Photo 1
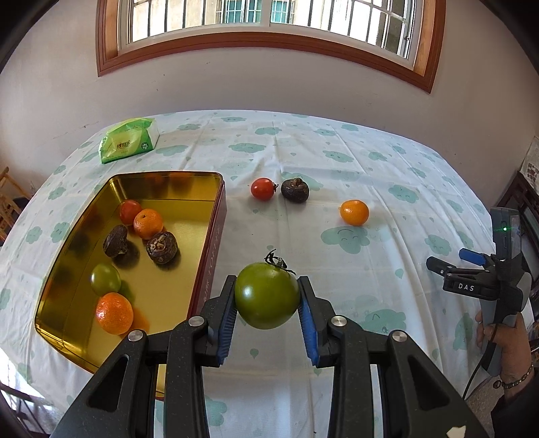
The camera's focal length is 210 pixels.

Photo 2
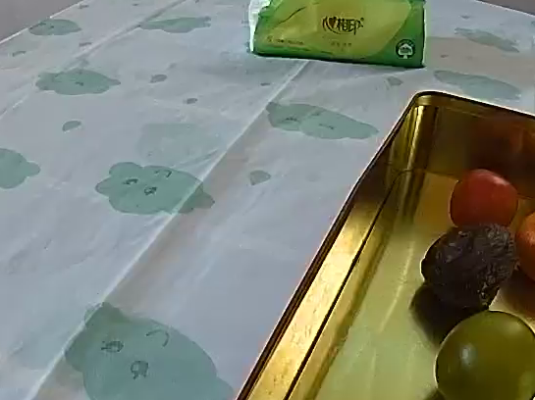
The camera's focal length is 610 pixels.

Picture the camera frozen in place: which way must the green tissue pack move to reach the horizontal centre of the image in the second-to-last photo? right
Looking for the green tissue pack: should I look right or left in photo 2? right
